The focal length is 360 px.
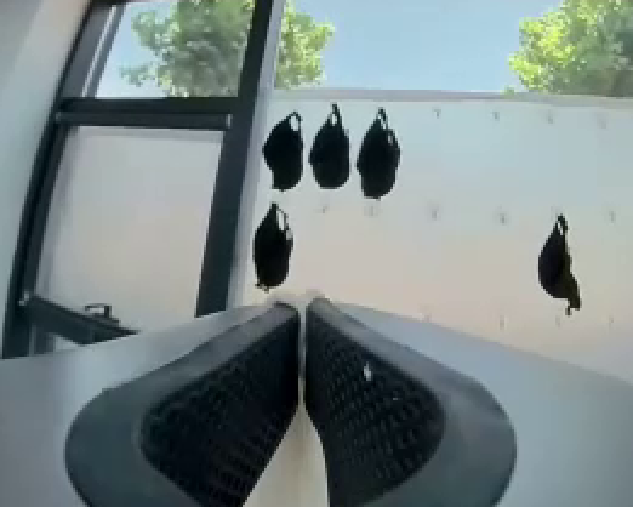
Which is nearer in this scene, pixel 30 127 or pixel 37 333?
pixel 30 127

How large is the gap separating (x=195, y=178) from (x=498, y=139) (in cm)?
102.9

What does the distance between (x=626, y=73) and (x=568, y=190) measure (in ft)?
1.731

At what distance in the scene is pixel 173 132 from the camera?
125.1cm

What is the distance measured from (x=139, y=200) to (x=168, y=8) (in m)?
0.884

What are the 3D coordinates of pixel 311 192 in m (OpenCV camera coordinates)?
(-0.015, -0.191, 1.177)

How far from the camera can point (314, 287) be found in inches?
46.33

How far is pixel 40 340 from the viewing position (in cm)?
142.3

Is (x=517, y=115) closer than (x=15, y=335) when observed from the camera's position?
Yes

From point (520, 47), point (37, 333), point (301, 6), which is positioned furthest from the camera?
point (37, 333)

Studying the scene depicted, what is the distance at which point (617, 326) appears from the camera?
100.7cm

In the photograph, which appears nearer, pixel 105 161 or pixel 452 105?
pixel 452 105

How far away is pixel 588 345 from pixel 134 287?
58.15 inches

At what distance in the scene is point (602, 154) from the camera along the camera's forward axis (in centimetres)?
100.8

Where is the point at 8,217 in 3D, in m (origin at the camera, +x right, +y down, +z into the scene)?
(-1.215, -0.058, 1.220)

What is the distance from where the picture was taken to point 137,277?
1261 millimetres

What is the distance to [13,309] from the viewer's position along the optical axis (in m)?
1.301

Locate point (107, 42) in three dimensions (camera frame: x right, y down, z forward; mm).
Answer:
(-995, -920, 1362)

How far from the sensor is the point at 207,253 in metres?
1.143

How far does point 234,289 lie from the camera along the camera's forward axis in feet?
3.794

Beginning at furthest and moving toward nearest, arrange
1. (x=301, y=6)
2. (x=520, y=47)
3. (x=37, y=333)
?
(x=37, y=333) → (x=301, y=6) → (x=520, y=47)

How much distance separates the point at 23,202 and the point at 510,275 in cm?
180.0

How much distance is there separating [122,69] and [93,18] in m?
0.332
